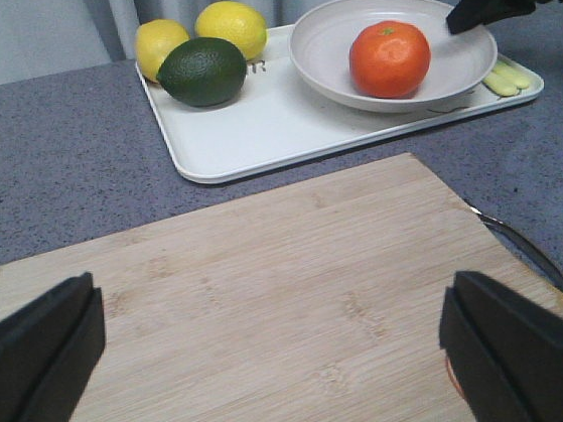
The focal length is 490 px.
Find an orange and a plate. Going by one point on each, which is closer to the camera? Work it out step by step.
Orange: at (390, 55), depth ≈ 43.8 cm
Plate: at (323, 35), depth ≈ 55.1 cm
Comparison: 43.8 < 55.1
Closer to the camera: orange
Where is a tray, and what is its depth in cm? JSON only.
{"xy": [278, 124], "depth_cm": 47.3}
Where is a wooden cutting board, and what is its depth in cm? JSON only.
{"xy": [272, 315], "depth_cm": 29.1}
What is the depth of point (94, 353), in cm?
10.1
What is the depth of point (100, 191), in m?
0.409
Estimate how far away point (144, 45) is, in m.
0.511
